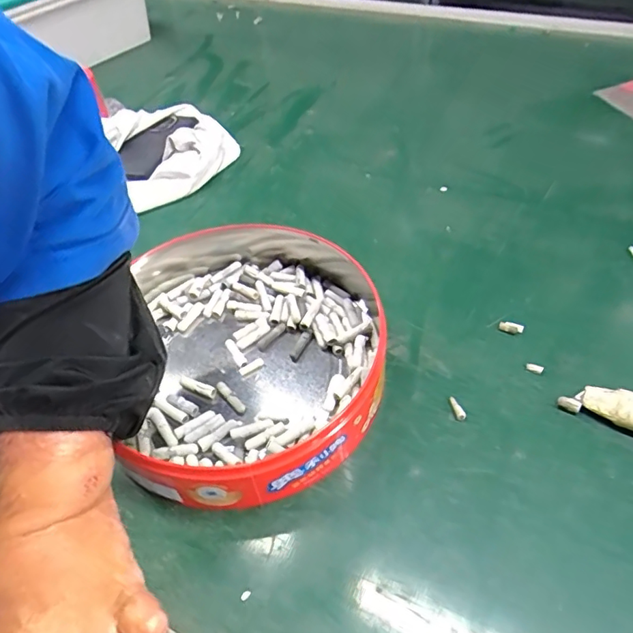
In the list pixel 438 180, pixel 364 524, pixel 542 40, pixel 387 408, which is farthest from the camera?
pixel 542 40

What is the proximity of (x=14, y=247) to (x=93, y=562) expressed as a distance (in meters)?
0.16

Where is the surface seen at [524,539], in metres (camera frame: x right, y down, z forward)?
(0.140, 0.150, 0.343)

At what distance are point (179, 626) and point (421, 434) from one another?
0.21 m

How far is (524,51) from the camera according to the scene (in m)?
0.93

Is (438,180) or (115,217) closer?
(115,217)

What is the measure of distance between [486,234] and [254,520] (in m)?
0.39

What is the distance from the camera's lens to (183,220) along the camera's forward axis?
2.092 ft

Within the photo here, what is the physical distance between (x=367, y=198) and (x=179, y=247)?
0.23m

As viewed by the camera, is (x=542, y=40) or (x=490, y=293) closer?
(x=490, y=293)

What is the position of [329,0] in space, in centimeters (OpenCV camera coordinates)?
(2.2, -55.7, 90.2)

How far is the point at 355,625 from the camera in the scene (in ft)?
1.05

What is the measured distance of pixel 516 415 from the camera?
407 millimetres

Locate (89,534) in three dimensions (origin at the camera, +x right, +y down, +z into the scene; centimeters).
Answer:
(-11.7, 11.3, 26.5)

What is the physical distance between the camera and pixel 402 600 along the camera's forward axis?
328 millimetres

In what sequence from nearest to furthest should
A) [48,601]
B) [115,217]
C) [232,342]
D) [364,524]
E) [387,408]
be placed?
[48,601] < [115,217] < [364,524] < [387,408] < [232,342]

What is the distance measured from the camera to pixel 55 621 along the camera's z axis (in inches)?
9.01

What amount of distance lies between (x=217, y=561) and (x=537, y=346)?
1.023ft

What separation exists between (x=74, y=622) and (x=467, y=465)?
27.1 cm

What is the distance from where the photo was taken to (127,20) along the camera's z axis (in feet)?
3.39

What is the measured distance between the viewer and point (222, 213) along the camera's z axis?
0.64 meters

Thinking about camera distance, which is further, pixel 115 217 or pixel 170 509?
pixel 170 509

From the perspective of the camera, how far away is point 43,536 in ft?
0.83
